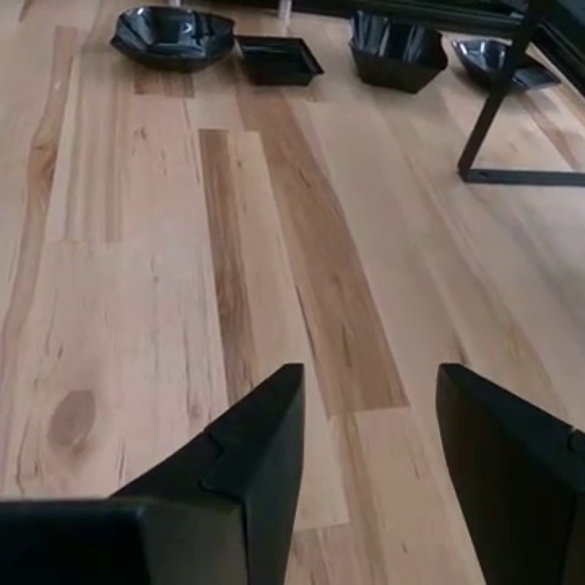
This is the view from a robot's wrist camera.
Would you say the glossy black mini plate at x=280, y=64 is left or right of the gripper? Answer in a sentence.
Measured against the claw, the glossy black mini plate at x=280, y=64 lies left.
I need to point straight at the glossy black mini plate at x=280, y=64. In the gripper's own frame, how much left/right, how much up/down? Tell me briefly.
Move the gripper 2.2 in left and 3.3 in up.
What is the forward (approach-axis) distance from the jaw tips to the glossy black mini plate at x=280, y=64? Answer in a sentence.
The gripper's remaining advance to be level with the glossy black mini plate at x=280, y=64 is 15.1 in.
